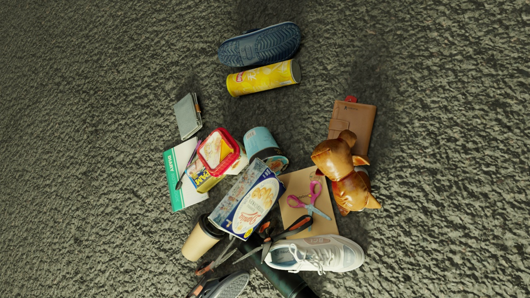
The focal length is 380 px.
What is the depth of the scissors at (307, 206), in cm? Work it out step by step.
Edges: (287, 196), (331, 220)
True size parallel to the image plane ≈ 12.8 cm
Apparent size = √((331 − 287)² + (220 − 196)²) = 50 px
Depth = focal length × true size ÷ apparent size = 380 × 12.8 ÷ 50 = 97.3 cm
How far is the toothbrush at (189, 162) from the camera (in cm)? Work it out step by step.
Edges: (200, 139), (176, 190)
True size parallel to the image plane ≈ 17.9 cm
Apparent size = √((200 − 176)² + (190 − 139)²) = 56 px
Depth = focal length × true size ÷ apparent size = 380 × 17.9 ÷ 56 = 121.5 cm
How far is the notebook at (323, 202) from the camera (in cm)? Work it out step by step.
Edges: (297, 170), (312, 236)
True size parallel to the image plane ≈ 17.7 cm
Apparent size = √((312 − 297)² + (236 − 170)²) = 68 px
Depth = focal length × true size ÷ apparent size = 380 × 17.7 ÷ 68 = 98.9 cm
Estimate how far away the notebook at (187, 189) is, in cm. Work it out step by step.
Edges: (178, 144), (191, 205)
True size parallel to the image plane ≈ 20.1 cm
Apparent size = √((191 − 178)² + (205 − 144)²) = 62 px
Depth = focal length × true size ÷ apparent size = 380 × 20.1 ÷ 62 = 123.2 cm
